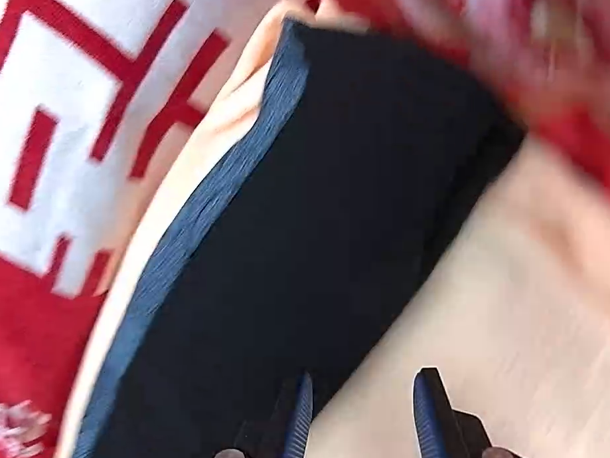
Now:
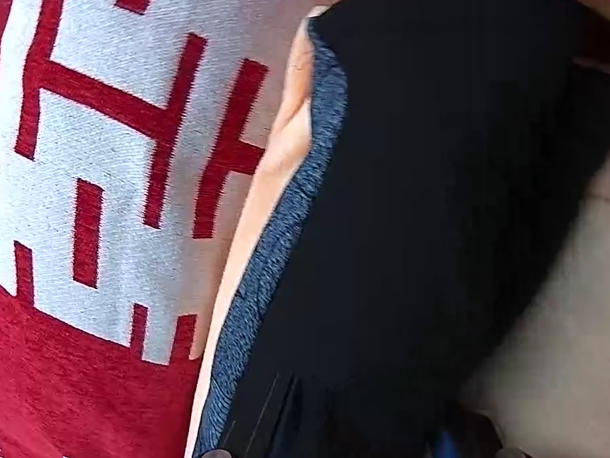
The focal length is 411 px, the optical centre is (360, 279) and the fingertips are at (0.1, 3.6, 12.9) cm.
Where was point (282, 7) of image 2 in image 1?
out of view
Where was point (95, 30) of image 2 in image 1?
out of view
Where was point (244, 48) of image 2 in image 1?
[217, 21]
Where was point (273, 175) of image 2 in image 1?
[211, 134]
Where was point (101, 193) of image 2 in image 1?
[56, 124]
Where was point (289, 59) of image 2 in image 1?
[250, 38]
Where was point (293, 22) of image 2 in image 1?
[263, 8]
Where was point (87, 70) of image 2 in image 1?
[75, 5]
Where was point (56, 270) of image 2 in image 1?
out of view
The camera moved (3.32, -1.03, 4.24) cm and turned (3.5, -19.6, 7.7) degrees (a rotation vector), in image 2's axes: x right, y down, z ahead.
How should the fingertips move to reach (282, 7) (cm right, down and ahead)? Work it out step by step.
In image 1: out of view, so can't triangulate
Depth by eye ≈ 19.7 cm
Right of the camera ≈ -4.6 cm
Down from the camera ≈ -15.8 cm
Offset = (right, down, depth) - fingertips = (-4.6, -15.8, 19.7) - (0.1, 3.6, 12.9) = (-4.7, -19.4, 6.8) cm
Between the fingers? no
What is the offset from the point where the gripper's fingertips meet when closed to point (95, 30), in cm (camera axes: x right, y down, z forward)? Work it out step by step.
In image 1: out of view, so can't triangulate
Depth by eye ≈ 16.6 cm
Right of the camera ≈ -15.3 cm
Down from the camera ≈ -14.4 cm
Offset = (right, down, depth) - fingertips = (-15.3, -14.4, 16.6) - (0.1, 3.6, 12.9) = (-15.4, -18.0, 3.7) cm
Between the fingers? no
